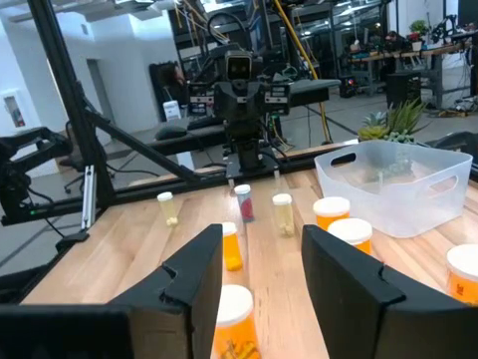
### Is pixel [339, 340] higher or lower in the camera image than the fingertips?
lower

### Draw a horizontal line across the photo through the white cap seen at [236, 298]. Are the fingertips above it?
yes

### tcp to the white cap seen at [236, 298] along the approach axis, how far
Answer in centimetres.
roughly 12.5 centimetres

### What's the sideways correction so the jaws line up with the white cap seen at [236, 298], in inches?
left: 0.4 inches

